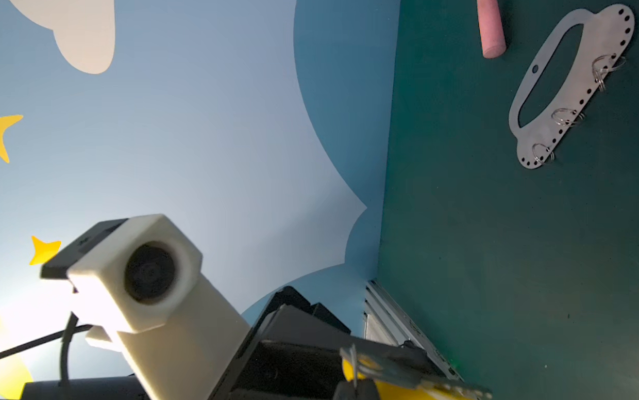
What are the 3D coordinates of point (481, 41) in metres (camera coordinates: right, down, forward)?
(0.211, -0.192, 0.430)

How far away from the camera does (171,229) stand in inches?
5.21

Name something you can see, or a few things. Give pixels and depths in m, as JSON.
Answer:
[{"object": "keys", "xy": [409, 377], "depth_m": 0.101}]

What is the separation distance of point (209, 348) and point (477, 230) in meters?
0.374

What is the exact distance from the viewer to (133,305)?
120mm

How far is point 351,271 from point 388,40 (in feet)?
1.565

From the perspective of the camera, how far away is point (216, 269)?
0.727 meters

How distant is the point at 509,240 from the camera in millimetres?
376

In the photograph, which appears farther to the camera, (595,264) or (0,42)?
(0,42)

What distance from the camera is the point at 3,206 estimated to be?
0.630 meters

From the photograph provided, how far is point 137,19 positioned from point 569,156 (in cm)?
68.0

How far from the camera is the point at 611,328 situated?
26.3 cm

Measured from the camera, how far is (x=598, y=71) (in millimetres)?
276

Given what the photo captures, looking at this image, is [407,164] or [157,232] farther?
[407,164]

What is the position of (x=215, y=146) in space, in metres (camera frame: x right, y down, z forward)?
(-0.194, -0.097, 0.687)

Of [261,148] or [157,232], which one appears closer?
[157,232]

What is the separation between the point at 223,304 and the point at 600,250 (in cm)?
30.3

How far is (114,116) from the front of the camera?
644mm
